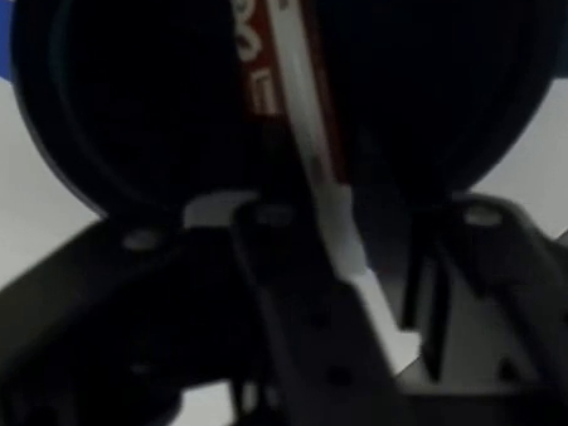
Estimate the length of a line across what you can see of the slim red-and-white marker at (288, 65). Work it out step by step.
Actual size: about 1.4 cm
Edge pixels: (243, 75), (321, 59)
Size in the image = sqrt((321 - 243)^2 + (75 - 59)^2) = 80 px
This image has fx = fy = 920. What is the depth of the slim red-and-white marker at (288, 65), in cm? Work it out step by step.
Distance = focal length * actual size / size in the image = 920 * 1.4 / 80 = 16.1 cm
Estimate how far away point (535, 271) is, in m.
0.111
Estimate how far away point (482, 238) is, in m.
0.122
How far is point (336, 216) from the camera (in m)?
0.163
